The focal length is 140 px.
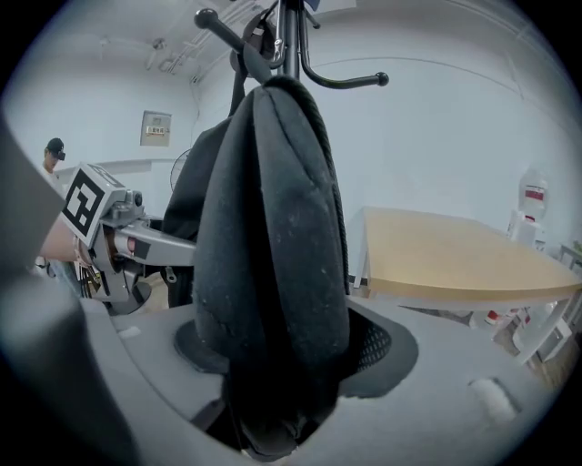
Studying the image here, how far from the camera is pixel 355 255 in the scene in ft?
3.72

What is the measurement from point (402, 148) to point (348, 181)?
0.49 metres

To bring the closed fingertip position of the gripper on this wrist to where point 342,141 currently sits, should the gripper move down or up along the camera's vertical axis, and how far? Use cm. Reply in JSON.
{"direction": "up", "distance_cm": 76.1}

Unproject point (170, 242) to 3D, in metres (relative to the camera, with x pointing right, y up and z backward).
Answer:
(-0.121, -0.013, -0.111)

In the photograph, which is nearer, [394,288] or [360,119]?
[394,288]

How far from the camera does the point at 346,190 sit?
1.05 metres

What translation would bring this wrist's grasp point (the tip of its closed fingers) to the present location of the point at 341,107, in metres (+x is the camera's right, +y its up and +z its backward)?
(0.418, 1.055, -0.769)

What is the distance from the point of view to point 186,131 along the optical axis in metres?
1.57

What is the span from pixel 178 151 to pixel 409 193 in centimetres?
286.4

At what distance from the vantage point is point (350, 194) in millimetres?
1041

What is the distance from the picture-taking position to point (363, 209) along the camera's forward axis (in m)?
1.02

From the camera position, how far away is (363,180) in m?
0.97

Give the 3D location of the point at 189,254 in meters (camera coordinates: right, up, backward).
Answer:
(-0.106, -0.026, -0.123)

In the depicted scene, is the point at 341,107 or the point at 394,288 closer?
the point at 394,288

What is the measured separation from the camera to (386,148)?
2.702 feet

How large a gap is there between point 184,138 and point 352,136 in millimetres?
2356

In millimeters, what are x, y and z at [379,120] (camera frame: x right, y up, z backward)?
(674, 833, -779)

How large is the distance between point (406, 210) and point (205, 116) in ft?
8.97

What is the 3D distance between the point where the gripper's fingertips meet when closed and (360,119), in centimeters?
129.8

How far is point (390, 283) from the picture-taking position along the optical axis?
18.2 centimetres

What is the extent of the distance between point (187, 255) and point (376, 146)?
1241 millimetres

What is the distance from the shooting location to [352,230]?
3.611 feet

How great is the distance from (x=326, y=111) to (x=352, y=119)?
0.763 ft
